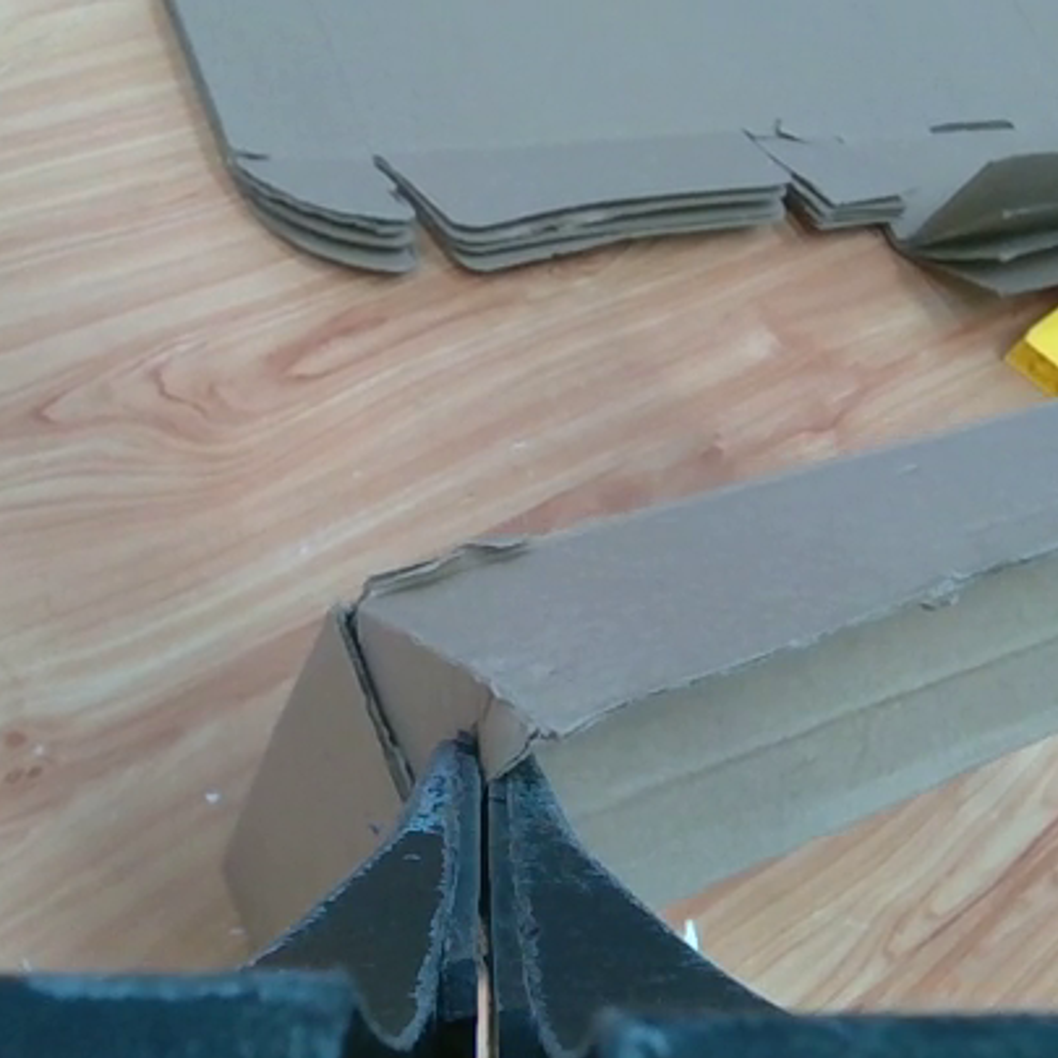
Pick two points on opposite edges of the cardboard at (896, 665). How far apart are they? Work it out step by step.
Real span ≈ 6.1 cm
Edges: (845, 460), (927, 787)
Span in pixels = √((927 - 845)² + (787 - 460)²) = 337 px
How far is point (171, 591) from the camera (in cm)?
35.6
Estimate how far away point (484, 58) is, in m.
0.482
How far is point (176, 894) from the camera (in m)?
0.322
